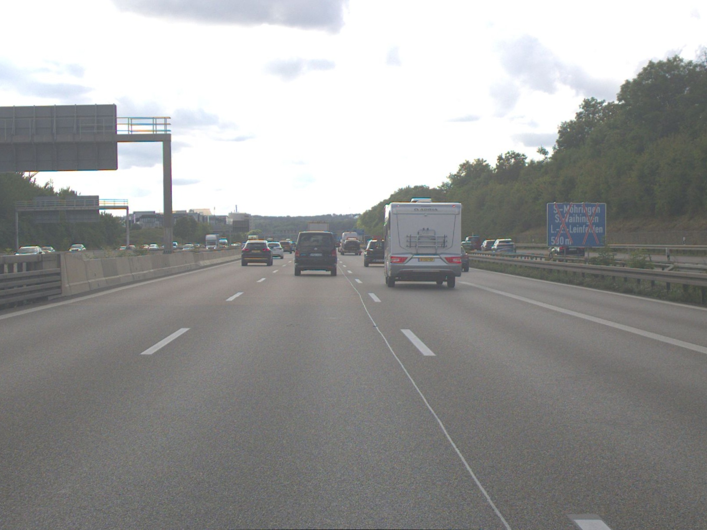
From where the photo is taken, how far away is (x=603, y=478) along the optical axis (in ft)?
32.1

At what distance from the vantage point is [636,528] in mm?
7987

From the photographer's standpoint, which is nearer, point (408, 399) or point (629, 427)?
point (629, 427)

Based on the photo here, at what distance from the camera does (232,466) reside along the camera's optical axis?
10228mm

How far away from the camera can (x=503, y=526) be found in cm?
815

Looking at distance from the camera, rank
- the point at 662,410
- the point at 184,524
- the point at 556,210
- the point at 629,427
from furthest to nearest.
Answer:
the point at 556,210 > the point at 662,410 > the point at 629,427 > the point at 184,524

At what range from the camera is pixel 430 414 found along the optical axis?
13286 millimetres

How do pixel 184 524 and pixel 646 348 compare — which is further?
pixel 646 348

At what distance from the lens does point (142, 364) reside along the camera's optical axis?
18.2 meters

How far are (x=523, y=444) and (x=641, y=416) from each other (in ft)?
8.01

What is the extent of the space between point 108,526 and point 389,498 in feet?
5.98

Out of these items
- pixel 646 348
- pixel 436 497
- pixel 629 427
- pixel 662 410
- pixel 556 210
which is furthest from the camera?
pixel 556 210

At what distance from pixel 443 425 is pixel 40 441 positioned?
3.31 metres

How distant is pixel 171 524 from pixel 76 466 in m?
2.19

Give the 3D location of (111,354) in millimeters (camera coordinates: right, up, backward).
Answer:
(-3165, -1165, -19738)

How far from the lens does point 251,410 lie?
1383 centimetres

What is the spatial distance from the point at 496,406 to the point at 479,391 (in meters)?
1.47

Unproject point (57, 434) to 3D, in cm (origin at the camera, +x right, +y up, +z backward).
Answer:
(-232, -132, -1183)

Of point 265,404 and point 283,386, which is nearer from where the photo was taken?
point 265,404

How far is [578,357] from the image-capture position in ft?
64.9

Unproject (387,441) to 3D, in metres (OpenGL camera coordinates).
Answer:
(0.26, -1.35, -11.65)

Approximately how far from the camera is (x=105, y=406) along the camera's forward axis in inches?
543

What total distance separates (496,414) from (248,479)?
13.5 feet
